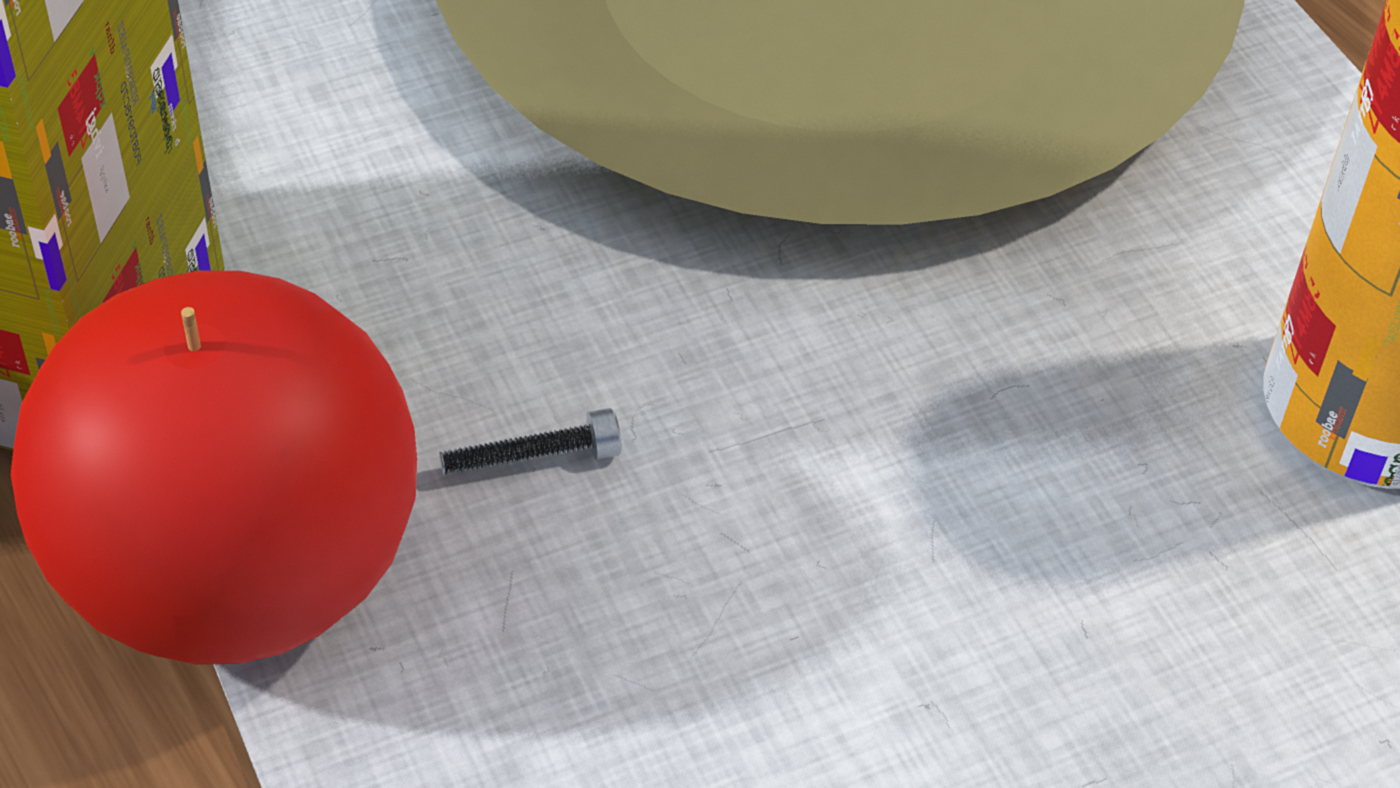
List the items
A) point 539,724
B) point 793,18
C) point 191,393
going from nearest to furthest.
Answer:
point 191,393, point 539,724, point 793,18

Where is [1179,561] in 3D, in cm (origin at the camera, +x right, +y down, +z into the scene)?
(10.9, 3.8, 54.4)

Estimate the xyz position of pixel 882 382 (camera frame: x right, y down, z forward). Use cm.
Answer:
(4.4, -0.3, 57.5)

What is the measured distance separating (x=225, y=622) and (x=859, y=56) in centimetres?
25.5

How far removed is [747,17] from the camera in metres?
0.651

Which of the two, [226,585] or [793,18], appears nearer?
[226,585]

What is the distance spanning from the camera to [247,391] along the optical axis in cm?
47.0

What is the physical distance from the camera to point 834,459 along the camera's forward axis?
559mm

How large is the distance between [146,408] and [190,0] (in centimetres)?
22.0

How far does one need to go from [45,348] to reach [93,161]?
4.4 centimetres

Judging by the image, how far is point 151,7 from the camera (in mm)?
512

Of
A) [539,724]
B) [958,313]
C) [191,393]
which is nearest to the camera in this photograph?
[191,393]

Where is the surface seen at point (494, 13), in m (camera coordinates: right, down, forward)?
(-0.054, -0.100, 0.632)

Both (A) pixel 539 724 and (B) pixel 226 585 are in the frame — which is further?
(A) pixel 539 724

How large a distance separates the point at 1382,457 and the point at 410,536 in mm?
221

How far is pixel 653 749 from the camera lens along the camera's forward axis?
507mm

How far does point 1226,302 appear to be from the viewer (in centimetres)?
59.5

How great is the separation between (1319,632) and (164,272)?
27.4 cm

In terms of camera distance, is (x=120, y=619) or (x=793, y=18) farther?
(x=793, y=18)

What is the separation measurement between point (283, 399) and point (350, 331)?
0.097ft

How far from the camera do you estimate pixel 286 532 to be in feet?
1.541

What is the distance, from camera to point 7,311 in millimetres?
511

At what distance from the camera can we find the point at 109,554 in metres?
0.468
